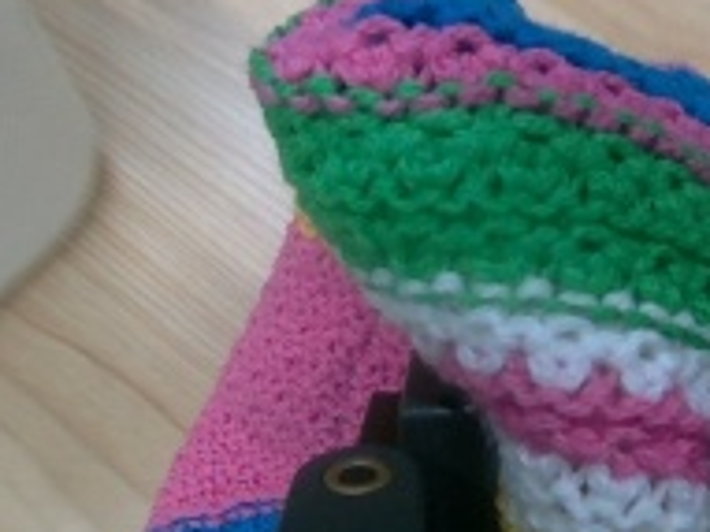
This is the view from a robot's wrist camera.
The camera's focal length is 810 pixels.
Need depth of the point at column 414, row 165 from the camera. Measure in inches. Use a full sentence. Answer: Looking through the camera, the point at column 414, row 165 is about 2.9 inches away.
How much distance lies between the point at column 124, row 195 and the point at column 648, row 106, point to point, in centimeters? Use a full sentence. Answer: The 3D distance between the point at column 124, row 195 and the point at column 648, row 106 comes to 15.7 centimeters.
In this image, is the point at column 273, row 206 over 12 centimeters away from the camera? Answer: yes
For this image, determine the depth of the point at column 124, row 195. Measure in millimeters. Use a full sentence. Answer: The point at column 124, row 195 lies at roughly 208 millimeters from the camera.
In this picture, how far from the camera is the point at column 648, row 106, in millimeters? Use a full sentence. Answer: The range from the camera to the point at column 648, row 106 is 74 millimeters.
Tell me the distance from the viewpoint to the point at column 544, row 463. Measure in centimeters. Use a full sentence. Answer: Along the camera's viewing axis, the point at column 544, row 463 is 7.1 centimeters out.
